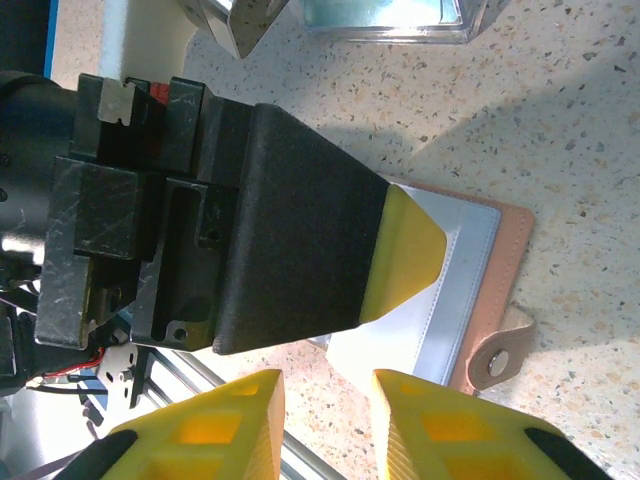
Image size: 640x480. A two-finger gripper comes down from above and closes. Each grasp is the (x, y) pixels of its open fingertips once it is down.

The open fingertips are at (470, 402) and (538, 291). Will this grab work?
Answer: Yes

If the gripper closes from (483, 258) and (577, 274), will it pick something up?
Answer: No

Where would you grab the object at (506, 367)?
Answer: [[463, 335], [548, 368]]

